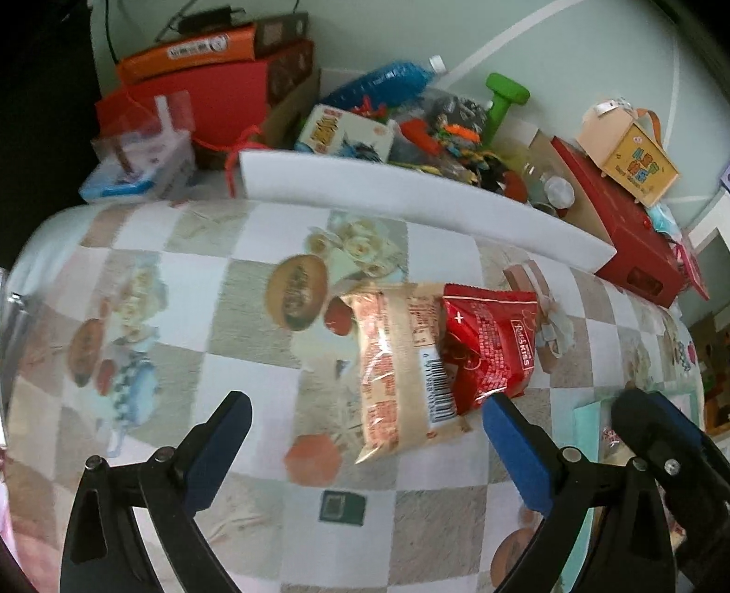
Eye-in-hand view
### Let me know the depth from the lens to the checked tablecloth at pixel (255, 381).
0.150 metres.

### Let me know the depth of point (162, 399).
0.133 metres.

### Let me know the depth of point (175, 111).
0.241 metres.

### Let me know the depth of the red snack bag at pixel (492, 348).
0.130 metres.

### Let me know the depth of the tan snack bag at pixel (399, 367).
0.130 metres.

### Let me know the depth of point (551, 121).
0.374 metres.

